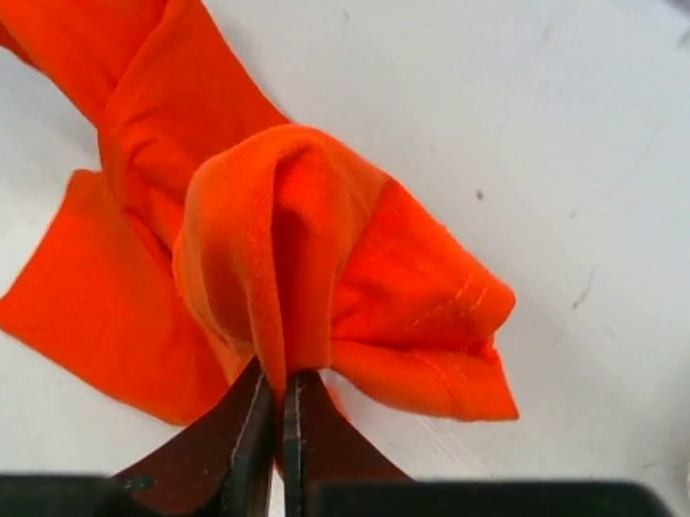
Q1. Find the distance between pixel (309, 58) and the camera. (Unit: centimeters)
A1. ~56.5 centimeters

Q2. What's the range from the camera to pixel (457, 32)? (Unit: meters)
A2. ~0.566 meters

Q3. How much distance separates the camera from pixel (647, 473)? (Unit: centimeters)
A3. ~44.1 centimeters

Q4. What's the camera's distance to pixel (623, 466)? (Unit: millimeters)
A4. ~443 millimeters

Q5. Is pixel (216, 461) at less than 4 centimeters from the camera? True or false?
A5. false

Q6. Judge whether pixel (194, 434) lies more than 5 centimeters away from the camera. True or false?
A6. true

